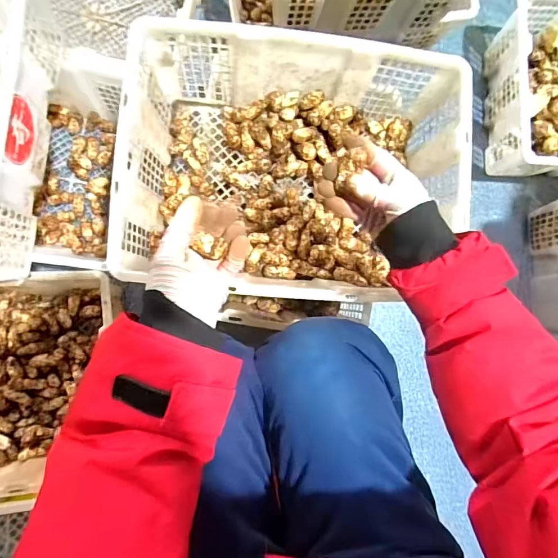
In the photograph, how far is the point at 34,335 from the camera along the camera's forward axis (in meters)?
0.711

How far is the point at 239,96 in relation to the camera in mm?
643

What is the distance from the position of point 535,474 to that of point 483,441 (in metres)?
0.059

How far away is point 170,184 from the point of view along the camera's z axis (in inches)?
24.91

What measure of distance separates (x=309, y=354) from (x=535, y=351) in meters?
0.207

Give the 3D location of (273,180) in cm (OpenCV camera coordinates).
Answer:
(-1.0, -16.9, 65.4)

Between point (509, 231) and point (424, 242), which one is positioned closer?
point (424, 242)

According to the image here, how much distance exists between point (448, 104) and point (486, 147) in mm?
379

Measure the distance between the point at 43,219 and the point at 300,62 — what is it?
571 mm

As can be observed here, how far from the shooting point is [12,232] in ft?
1.930

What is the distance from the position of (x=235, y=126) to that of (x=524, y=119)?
0.543 metres

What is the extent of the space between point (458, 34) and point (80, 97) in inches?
32.48

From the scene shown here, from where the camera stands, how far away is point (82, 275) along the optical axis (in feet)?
2.094

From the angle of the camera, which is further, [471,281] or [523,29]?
[523,29]

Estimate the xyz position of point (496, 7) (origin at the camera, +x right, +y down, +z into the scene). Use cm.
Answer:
(51.6, -64.2, 90.6)

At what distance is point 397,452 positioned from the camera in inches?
14.75

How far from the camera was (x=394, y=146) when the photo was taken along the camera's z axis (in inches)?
26.44

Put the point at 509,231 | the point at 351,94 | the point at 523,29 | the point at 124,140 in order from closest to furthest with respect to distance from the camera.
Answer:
1. the point at 124,140
2. the point at 351,94
3. the point at 523,29
4. the point at 509,231

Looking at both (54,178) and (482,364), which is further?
(54,178)

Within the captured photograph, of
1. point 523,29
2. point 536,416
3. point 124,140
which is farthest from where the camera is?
point 523,29

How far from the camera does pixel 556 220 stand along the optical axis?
783mm

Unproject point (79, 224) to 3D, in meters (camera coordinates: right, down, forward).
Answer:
(-0.399, -0.109, 0.766)

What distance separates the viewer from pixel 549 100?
0.858m
